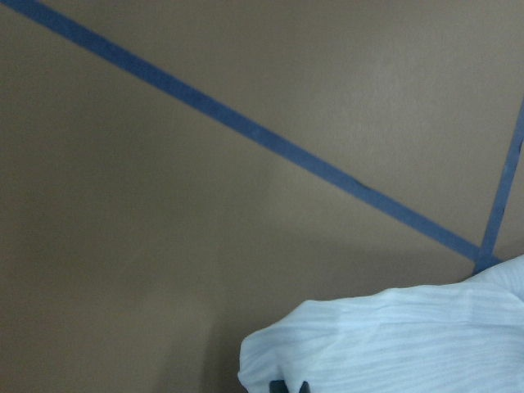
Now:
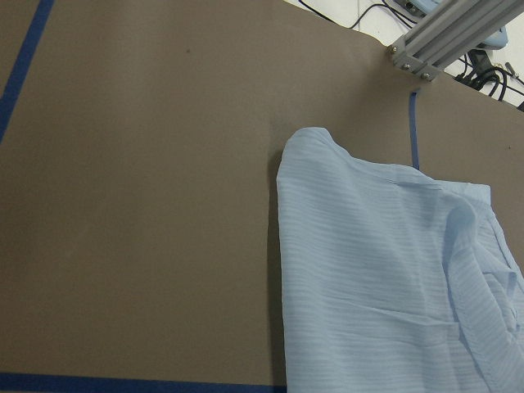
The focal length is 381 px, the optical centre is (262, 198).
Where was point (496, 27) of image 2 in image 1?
out of view
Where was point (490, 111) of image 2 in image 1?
out of view
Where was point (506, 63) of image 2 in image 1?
out of view
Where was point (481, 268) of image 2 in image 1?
out of view
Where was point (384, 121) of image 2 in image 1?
out of view
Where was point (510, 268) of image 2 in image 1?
out of view
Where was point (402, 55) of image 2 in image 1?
out of view
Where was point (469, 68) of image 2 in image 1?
out of view
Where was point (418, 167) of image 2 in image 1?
out of view
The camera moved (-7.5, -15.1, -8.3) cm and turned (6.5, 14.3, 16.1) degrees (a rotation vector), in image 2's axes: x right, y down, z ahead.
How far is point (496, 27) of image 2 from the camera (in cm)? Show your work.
Same point in image 1: out of view, so can't triangulate
Depth by eye ≈ 40.9 cm
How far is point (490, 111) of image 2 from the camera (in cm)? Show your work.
Same point in image 1: out of view, so can't triangulate
Depth by eye ≈ 54.6 cm
